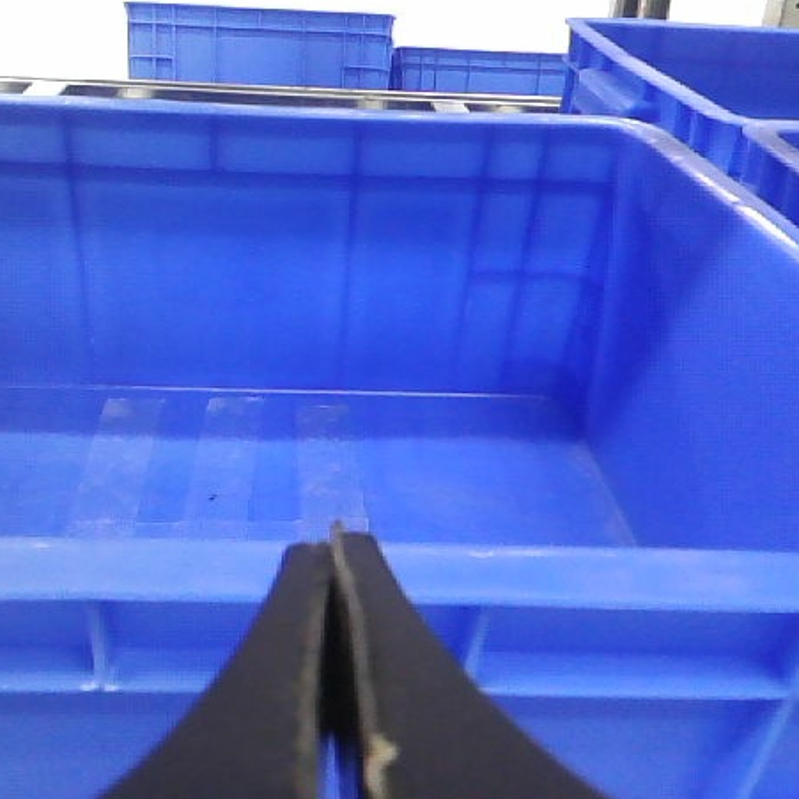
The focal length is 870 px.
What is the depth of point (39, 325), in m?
0.469
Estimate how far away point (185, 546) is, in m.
0.158
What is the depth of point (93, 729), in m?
0.177
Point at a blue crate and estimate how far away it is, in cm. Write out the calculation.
Location: (176, 41)
Edge pixels: (130, 40), (390, 53)
Size in the image = sqrt((390 - 130)^2 + (53 - 40)^2) = 260 px
Physical size: about 42.5 cm
Depth = focal length * physical size / size in the image = 870 * 42.5 / 260 = 142.2 cm
